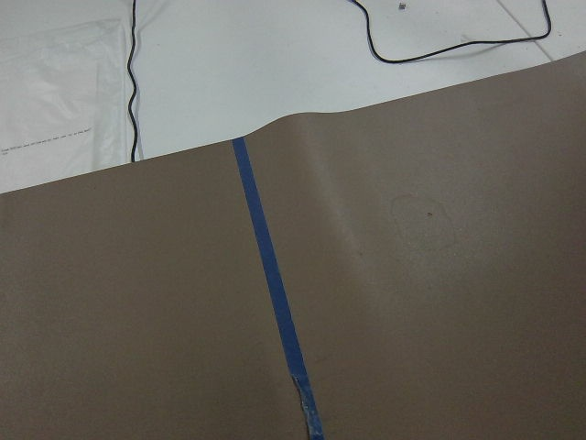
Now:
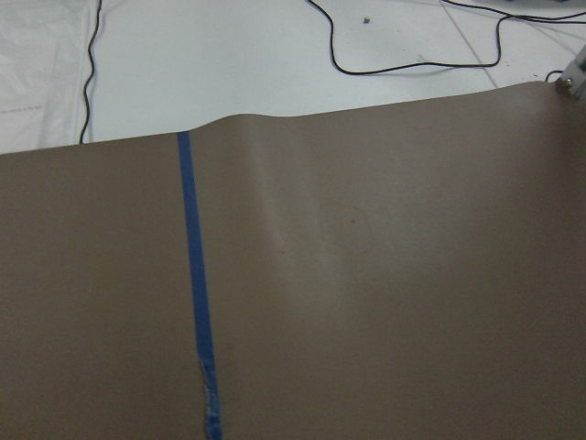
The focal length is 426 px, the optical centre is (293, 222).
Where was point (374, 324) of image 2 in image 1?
[469, 322]
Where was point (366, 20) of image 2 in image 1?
[402, 6]
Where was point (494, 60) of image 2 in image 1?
[545, 32]
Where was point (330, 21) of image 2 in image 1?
[364, 11]
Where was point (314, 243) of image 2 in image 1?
[392, 241]
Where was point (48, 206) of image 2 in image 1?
[117, 227]
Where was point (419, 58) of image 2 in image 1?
[463, 38]
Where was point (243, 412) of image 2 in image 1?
[344, 426]
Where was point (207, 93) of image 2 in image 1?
[250, 99]
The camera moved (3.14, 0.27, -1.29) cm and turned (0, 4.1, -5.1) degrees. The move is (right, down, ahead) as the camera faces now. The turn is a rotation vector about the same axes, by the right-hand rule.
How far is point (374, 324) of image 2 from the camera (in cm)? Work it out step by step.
In image 1: (469, 322)
Lens distortion: small
Without the rotation = (469, 322) rotated by (0, -4.1, 5.1) degrees = (425, 333)
Shift in x = 425 - 374 = 51 px
Pixels from centre = 425 - 293 = 132 px
Depth = (focal length * move right - pixels from centre * move ahead) / shift = (426 * 3.14 - 132 * (-1.29)) / 51 = (1337.64 - (-170.28)) / 51 = 1507.92 / 51 = 29.6 cm
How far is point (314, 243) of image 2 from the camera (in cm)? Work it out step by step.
In image 1: (392, 241)
Lens distortion: small
Without the rotation = (392, 241) rotated by (0, -4.1, 5.1) degrees = (358, 248)
Shift in x = 358 - 314 = 44 px
Pixels from centre = 358 - 293 = 65 px
Depth = (focal length * move right - pixels from centre * move ahead) / shift = (426 * 3.14 - 65 * (-1.29)) / 44 = (1337.64 - (-83.85)) / 44 = 1421.49 / 44 = 32.3 cm
